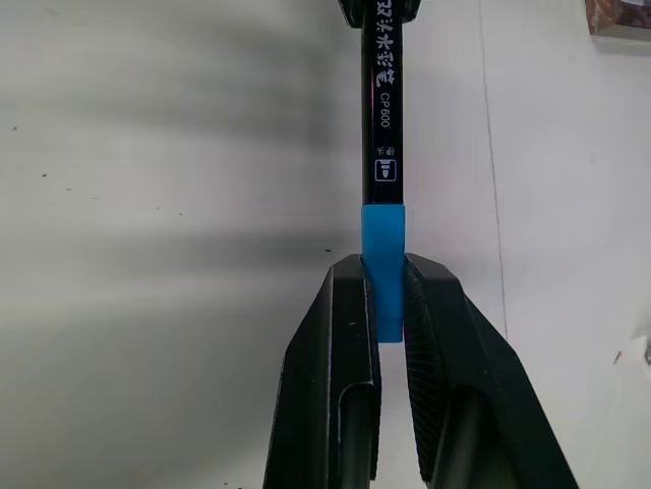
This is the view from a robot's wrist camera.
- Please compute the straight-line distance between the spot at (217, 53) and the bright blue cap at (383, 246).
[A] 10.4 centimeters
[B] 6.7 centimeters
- A
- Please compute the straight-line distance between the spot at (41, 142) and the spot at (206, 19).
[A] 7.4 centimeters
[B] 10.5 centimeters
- A
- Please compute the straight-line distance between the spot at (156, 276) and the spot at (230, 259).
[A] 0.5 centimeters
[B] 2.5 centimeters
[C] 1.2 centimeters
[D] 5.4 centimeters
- B
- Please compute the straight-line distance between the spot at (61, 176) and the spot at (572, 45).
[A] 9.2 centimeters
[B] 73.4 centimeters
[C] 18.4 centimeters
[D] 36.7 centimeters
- D
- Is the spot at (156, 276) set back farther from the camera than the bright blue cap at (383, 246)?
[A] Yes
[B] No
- A
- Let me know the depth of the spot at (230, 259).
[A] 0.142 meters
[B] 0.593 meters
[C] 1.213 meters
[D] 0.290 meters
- A
